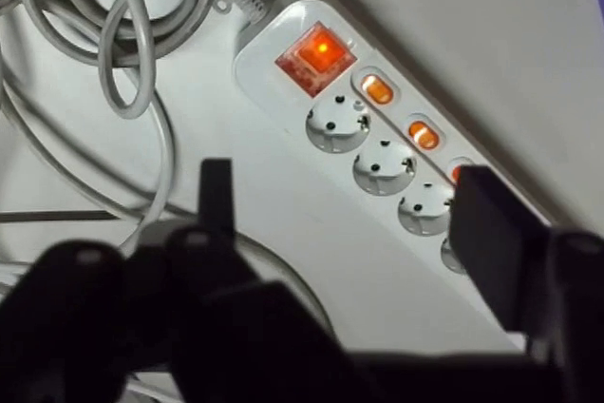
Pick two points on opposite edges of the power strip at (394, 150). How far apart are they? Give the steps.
Real span ≈ 8.1 cm
Opposite edges: (348, 197), (439, 105)
Apparent span = √((439 - 348)² + (197 - 105)²) = 129 px
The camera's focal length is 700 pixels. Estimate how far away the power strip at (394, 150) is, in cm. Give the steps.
Distance from the camera = focal length · real span / apparent span = 700 · 8.1 / 129 = 44.0 cm
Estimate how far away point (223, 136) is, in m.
0.469
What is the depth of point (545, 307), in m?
0.109
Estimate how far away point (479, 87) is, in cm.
44.3
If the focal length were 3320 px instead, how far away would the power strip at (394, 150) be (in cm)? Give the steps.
Distance from the camera = focal length · real span / apparent span = 3320 · 8.1 / 129 = 208.5 cm
